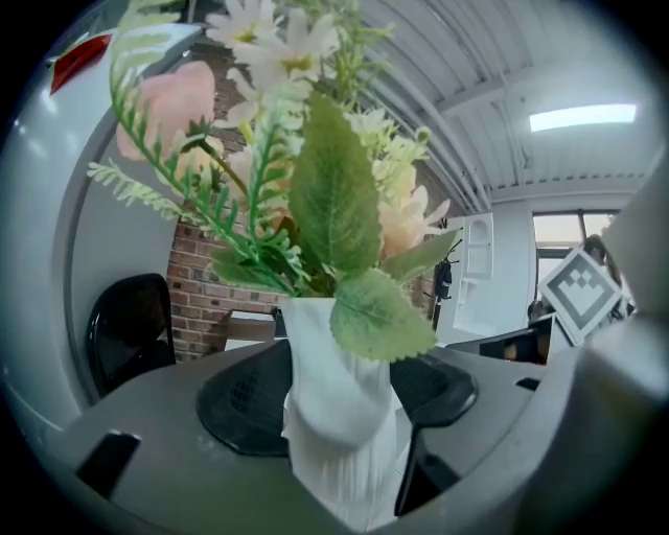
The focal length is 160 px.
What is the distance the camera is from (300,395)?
73mm

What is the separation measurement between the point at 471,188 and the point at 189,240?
2.934 m

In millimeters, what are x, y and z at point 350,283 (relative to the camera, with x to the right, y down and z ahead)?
(6, 7, 64)

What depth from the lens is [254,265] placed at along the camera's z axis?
7.5cm

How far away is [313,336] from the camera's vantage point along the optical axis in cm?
7.0

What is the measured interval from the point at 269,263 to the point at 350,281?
0.139ft

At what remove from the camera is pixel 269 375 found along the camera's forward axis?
0.061m

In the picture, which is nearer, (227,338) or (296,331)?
(296,331)

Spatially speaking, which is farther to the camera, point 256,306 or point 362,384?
point 256,306

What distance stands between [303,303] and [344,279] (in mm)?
22

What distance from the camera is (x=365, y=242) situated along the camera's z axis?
0.204ft

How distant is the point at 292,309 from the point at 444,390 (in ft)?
0.242

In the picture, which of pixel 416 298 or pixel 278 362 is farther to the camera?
pixel 416 298

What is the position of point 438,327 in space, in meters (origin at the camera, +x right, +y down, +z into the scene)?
(1.030, 0.619, 1.373)

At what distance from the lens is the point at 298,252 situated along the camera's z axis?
0.233 feet

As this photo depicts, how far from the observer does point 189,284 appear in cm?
55.3

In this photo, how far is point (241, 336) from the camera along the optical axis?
569 millimetres

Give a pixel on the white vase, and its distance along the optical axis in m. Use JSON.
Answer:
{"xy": [330, 344], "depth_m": 0.068}
